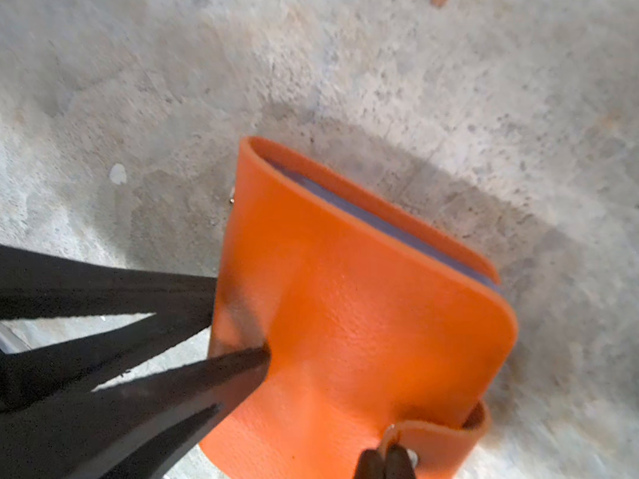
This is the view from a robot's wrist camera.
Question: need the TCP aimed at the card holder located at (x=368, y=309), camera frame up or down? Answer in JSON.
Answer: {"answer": "up"}

